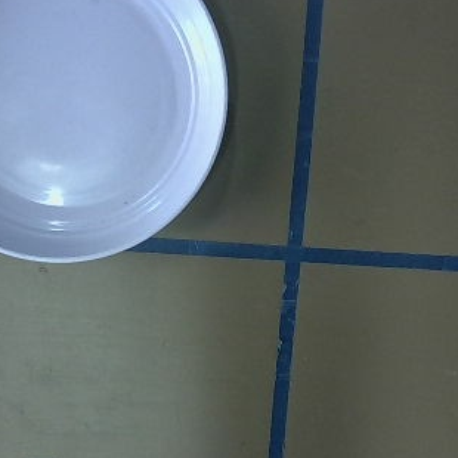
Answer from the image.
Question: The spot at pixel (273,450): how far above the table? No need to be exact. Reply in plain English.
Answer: Measured up from the table, the spot at pixel (273,450) is at 0 cm.

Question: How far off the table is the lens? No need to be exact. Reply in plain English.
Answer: The lens's height over the table is 43 cm.

